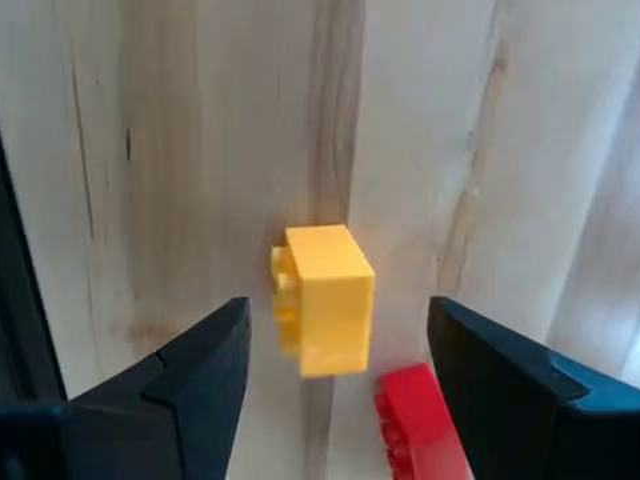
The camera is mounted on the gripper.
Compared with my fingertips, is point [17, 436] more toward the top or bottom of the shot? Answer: Point [17, 436] is closer to the bottom edge than the fingertips.
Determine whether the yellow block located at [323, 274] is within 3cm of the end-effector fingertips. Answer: Yes.
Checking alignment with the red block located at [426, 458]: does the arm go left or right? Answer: Right for the red block located at [426, 458].
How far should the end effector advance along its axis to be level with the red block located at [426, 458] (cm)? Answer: Something like 1.6cm.
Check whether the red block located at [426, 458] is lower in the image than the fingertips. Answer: Yes.
